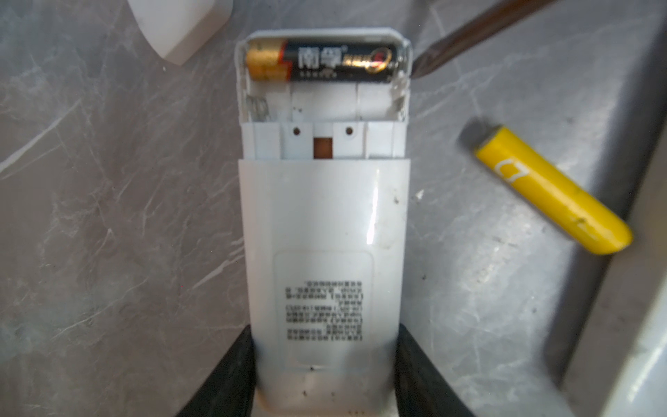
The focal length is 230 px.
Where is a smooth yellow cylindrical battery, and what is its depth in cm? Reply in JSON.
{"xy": [591, 223], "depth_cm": 6.2}
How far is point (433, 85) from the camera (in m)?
0.07
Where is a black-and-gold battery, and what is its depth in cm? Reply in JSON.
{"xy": [279, 59], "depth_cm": 6.6}
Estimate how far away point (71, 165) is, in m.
0.14
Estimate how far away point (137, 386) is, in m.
0.17
